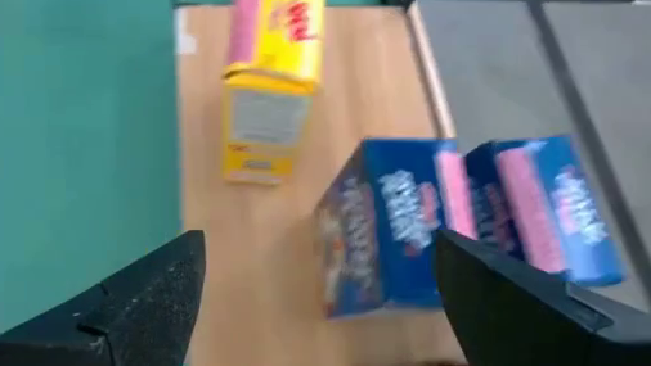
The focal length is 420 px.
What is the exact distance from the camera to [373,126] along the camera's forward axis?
14.41 inches

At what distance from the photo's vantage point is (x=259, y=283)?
0.295m

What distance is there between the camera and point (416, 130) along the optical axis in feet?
1.223

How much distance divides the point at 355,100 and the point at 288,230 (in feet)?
0.438

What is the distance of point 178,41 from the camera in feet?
1.175

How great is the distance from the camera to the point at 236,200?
315 millimetres

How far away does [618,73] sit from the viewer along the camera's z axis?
67.89 inches

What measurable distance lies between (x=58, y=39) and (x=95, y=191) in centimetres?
16.5

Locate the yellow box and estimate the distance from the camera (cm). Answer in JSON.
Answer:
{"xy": [272, 75], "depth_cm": 18.7}

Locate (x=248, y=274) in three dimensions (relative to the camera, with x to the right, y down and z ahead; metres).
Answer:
(-0.055, 0.066, 0.296)

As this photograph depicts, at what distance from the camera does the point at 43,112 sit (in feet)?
1.150

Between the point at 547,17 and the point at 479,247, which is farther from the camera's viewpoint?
the point at 547,17

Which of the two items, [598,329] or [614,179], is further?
[614,179]

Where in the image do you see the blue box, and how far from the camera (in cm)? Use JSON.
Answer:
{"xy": [376, 230], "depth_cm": 18.5}

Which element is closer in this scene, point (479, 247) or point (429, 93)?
point (479, 247)

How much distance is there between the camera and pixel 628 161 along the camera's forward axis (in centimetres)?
157.2

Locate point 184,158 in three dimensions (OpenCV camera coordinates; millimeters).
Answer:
(-111, -19, 321)

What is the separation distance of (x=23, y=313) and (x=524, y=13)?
1.956 metres

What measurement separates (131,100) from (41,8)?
13.8 centimetres
